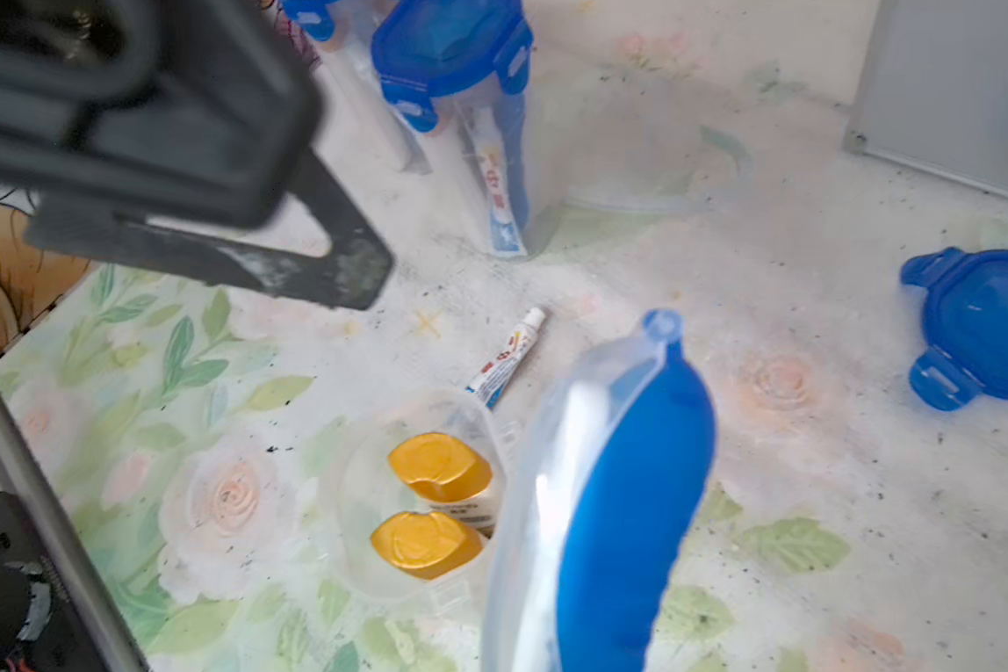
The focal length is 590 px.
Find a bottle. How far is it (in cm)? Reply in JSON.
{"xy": [437, 463], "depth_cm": 24.6}
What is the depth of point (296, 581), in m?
0.377
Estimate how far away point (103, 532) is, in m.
0.425
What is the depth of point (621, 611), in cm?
7.3
